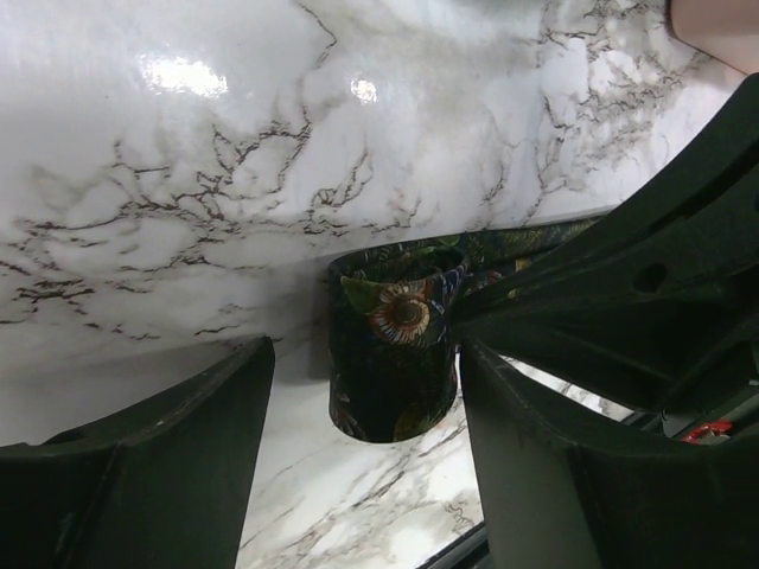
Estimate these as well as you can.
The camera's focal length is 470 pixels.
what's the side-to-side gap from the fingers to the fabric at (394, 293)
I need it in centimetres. Right by 1.0 centimetres
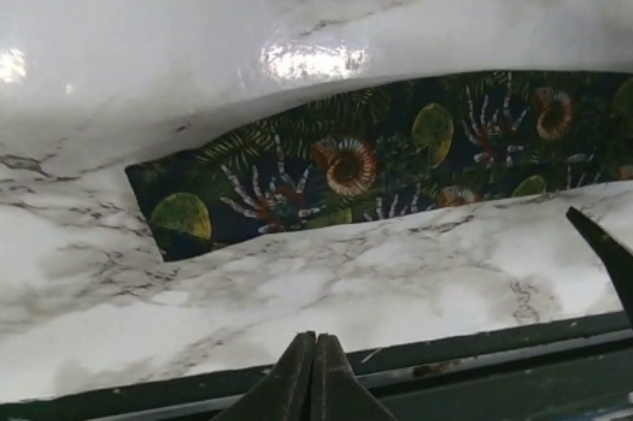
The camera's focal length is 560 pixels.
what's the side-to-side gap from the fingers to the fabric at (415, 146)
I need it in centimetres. Right by 3.3 centimetres
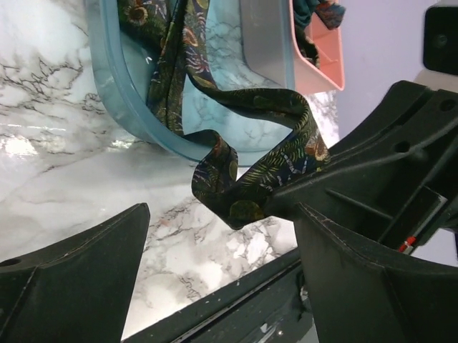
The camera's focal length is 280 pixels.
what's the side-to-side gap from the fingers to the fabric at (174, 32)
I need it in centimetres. Left by 4.5 centimetres
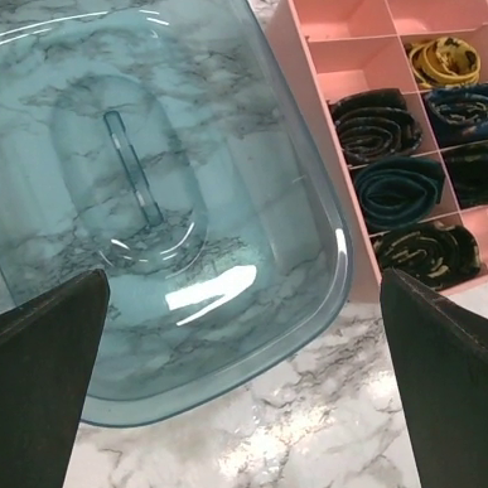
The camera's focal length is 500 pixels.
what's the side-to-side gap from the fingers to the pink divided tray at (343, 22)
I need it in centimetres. Right by 9.2 centimetres
